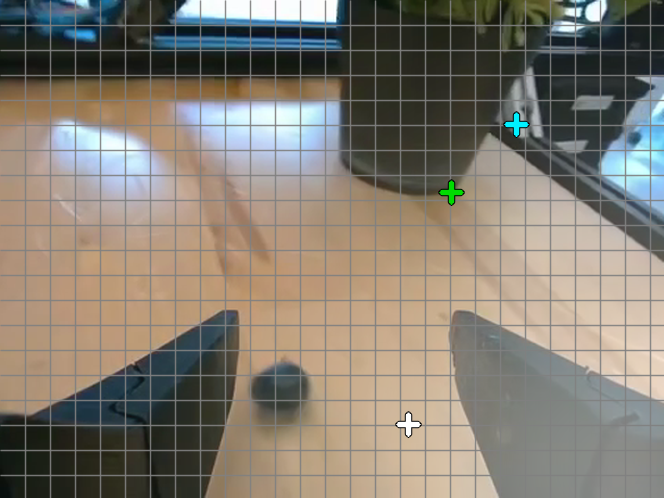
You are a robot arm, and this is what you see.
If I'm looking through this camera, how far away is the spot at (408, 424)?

12.4 cm

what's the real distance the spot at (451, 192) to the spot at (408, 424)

13.4 cm

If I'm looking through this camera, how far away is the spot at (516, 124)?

28.8 cm

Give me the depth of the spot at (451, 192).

22.7 cm

